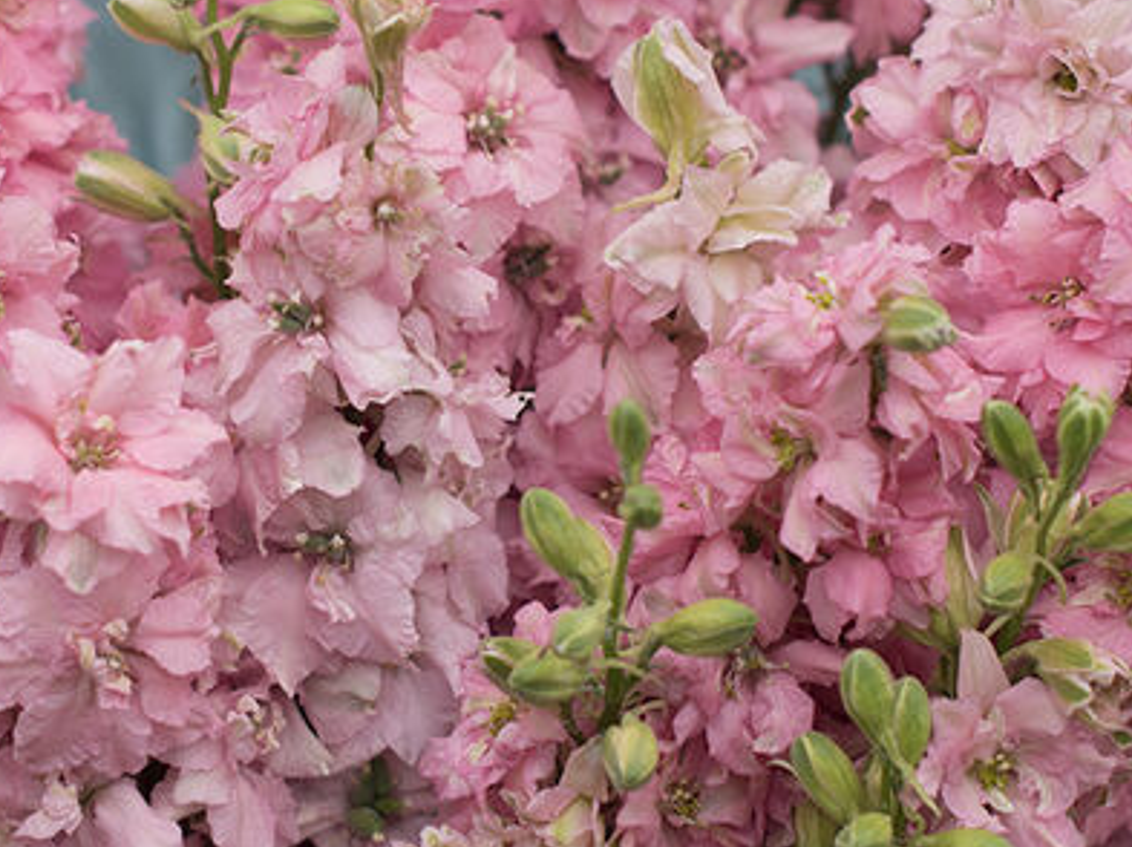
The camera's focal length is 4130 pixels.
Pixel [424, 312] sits 668 mm from the camera.
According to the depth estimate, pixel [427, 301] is 668 mm from the camera.
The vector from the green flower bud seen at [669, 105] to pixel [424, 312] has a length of 56 mm.
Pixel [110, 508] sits 645 mm from the camera.
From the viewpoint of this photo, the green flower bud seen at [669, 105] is 684 mm away.
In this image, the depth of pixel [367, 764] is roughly 710 mm.
